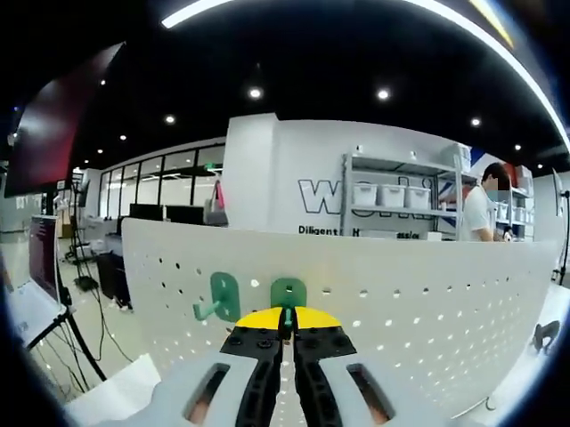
Q1. Guess how far the spot at pixel (260, 197) is from the lens. (Unit: m) Round it. Tell me briefly.
A1. Looks like 2.4 m.

Q2. Guess how far the spot at pixel (345, 176) is from the lens. (Unit: m) Round it. Tell me briefly.
A2. Looks like 2.4 m.

Q3. Guess how far the white perforated panel at (383, 294) is from the lens. (Unit: m) Round it. Tell me briefly.
A3. Looks like 0.1 m.

Q4. Guess how far the spot at pixel (254, 99) is from the lens. (Unit: m) Round it. Tell me briefly.
A4. Looks like 2.5 m.

Q5. Guess how far the spot at pixel (359, 221) is from the lens. (Unit: m) Round it. Tell me briefly.
A5. Looks like 2.4 m.

Q6. Guess how far the spot at pixel (147, 191) is from the lens. (Unit: m) Round it. Tell me briefly.
A6. Looks like 3.6 m.

Q7. Depth order question: does the spot at pixel (313, 273) come after the spot at pixel (161, 318) going away from the camera? Reply YES or NO.
A7. NO

